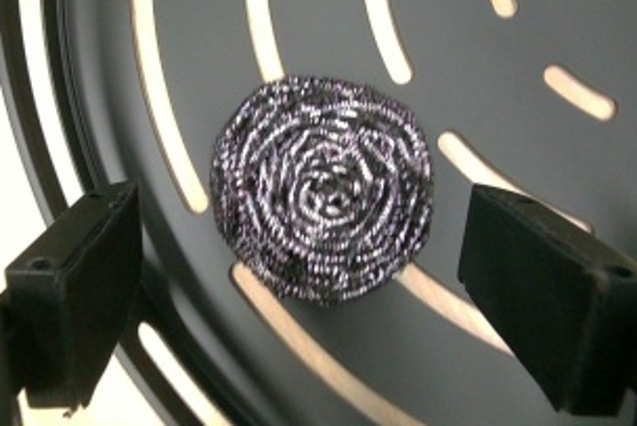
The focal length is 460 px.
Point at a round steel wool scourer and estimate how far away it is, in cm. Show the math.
Position in the image: (323, 173)
Edge pixels: (213, 168), (431, 212)
Size in the image = sqrt((431 - 213)^2 + (212 - 168)^2) = 222 px
Actual size ≈ 5.8 cm
Distance = focal length * actual size / size in the image = 460 * 5.8 / 222 = 12.0 cm
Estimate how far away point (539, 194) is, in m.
0.148
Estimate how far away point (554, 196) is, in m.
0.147
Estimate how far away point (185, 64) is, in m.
0.158
